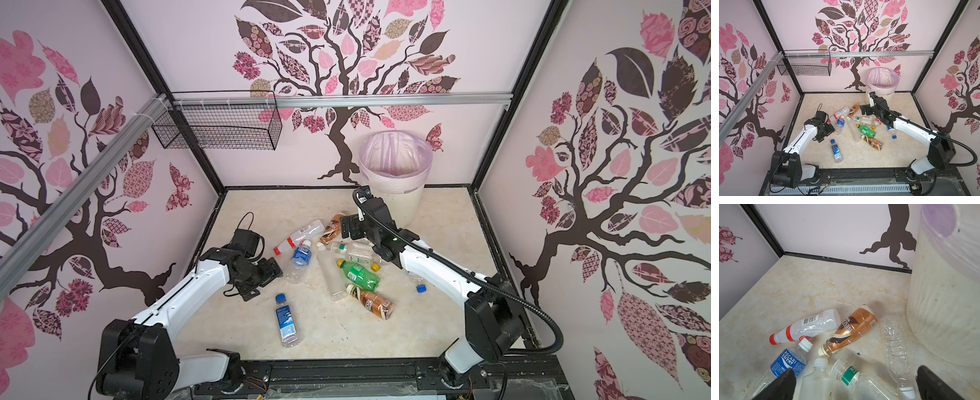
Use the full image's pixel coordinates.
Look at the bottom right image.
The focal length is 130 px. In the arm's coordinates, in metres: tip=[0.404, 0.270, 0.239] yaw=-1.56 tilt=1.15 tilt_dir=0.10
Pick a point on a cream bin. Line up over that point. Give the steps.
Cream bin: at (963, 321)
Spot straight below the gripper: (873, 395)
Offset right in the picture ≈ 0.132 m
Offset up in the picture ≈ 0.062 m
Picture right, in the arm's axes = (cos(yaw), sin(yaw)) = (cos(-1.56), sin(-1.56)) = (0.011, -1.000)
Picture up, in the arm's axes = (-sin(yaw), cos(yaw)) = (1.000, 0.011)
Move = offset right * picture right + offset up * picture up = 0.132 * (0.011, -1.000) + 0.062 * (1.000, 0.011) = (0.063, -0.131) m
Goal = tip + move = (0.404, 0.270) + (0.063, -0.131) = (0.467, 0.139) m
Length of the move = sqrt(0.063^2 + (-0.131)^2) = 0.145 m
Lined up before moving (within 0.02 m)? 0.145 >= 0.02, so no
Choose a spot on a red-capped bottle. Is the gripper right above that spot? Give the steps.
Red-capped bottle: at (805, 327)
Spot straight below the gripper: (873, 395)
Offset right in the picture ≈ -0.159 m
Offset up in the picture ≈ 0.136 m
Picture right, in the arm's axes = (cos(yaw), sin(yaw)) = (cos(-1.56), sin(-1.56)) = (0.011, -1.000)
Picture up, in the arm's axes = (-sin(yaw), cos(yaw)) = (1.000, 0.011)
Move = offset right * picture right + offset up * picture up = -0.159 * (0.011, -1.000) + 0.136 * (1.000, 0.011) = (0.134, 0.160) m
Goal = tip + move = (0.404, 0.270) + (0.134, 0.160) = (0.538, 0.430) m
Length of the move = sqrt(0.134^2 + 0.160^2) = 0.209 m
Lined up (within 0.02 m)? 0.209 >= 0.02, so no
